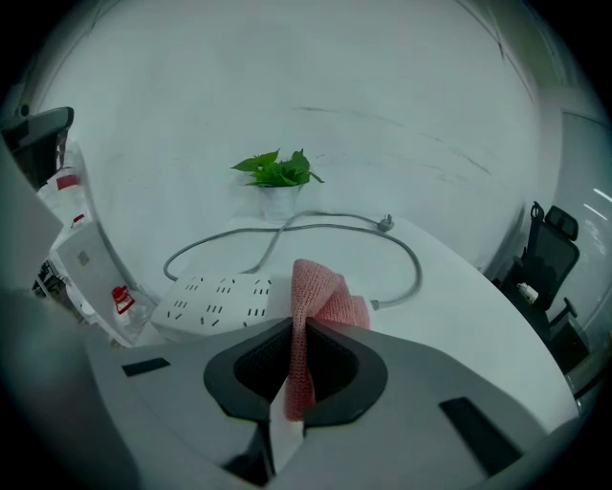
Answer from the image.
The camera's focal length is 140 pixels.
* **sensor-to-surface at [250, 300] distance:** 136 mm.
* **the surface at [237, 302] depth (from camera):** 131 mm.
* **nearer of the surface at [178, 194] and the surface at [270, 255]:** The surface at [270, 255].
